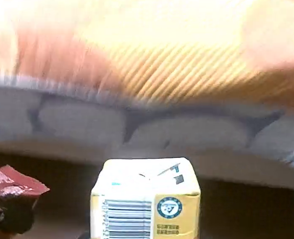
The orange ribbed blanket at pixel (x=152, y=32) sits 27.5 cm from the camera.
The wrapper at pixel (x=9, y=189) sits 19.0 cm from the camera.
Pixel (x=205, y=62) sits 26.6 cm from the camera.
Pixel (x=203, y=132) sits 32.3 cm from the camera.
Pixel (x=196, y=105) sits 28.5 cm from the camera.
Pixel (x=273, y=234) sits 50.5 cm from the camera.
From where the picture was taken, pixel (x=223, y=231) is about 51.8 cm away.
